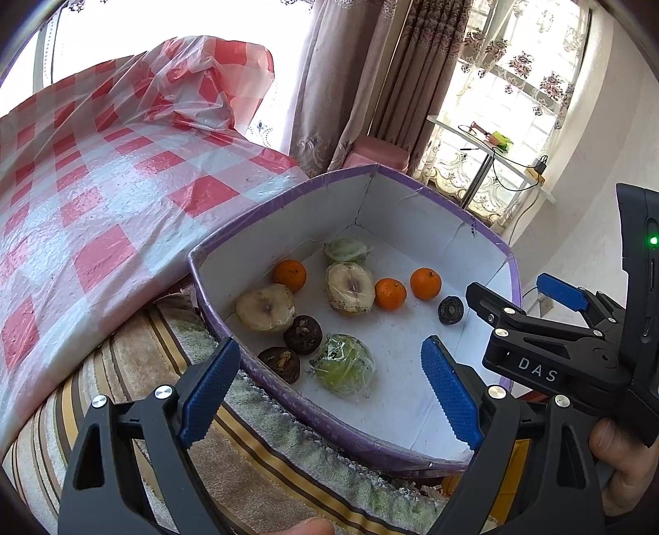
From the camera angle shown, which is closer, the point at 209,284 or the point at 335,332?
the point at 209,284

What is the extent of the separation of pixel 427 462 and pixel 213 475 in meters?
0.104

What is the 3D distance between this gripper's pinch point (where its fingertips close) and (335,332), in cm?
15.1

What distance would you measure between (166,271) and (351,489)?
0.182 meters

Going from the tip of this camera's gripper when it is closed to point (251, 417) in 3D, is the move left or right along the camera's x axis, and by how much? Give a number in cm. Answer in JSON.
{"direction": "left", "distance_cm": 4.4}

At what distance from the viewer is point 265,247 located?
251mm

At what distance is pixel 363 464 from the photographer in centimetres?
13.1

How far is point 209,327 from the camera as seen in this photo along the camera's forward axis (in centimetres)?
17.3

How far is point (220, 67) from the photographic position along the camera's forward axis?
0.259m

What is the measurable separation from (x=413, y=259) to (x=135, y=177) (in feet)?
1.347

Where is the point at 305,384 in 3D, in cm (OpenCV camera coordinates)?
(-2.5, 10.9, 23.0)

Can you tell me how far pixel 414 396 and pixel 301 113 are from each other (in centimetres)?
108.9

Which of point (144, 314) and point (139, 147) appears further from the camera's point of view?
point (139, 147)

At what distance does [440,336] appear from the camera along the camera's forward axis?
12.03 inches

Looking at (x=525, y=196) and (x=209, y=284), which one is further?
(x=525, y=196)

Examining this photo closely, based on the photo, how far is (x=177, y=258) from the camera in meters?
0.161

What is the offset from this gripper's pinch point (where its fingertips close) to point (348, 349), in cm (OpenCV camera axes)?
(1.6, 3.6, 9.7)

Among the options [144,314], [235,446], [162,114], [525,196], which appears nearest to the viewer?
[235,446]

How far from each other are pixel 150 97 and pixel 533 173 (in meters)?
1.461

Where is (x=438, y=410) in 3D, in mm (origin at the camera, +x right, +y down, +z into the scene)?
(120, 154, 236)

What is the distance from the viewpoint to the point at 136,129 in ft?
1.002

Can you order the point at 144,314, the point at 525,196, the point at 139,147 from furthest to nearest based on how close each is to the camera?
the point at 525,196 > the point at 139,147 > the point at 144,314

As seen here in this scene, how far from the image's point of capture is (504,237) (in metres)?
1.313

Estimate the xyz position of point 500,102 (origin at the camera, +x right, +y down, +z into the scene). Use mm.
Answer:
(1118, -1131, 1106)

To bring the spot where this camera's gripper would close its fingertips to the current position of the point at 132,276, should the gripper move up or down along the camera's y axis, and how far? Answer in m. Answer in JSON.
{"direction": "up", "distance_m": 0.033}

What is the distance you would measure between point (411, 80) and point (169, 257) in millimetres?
1504

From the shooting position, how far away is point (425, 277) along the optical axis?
1.062 feet
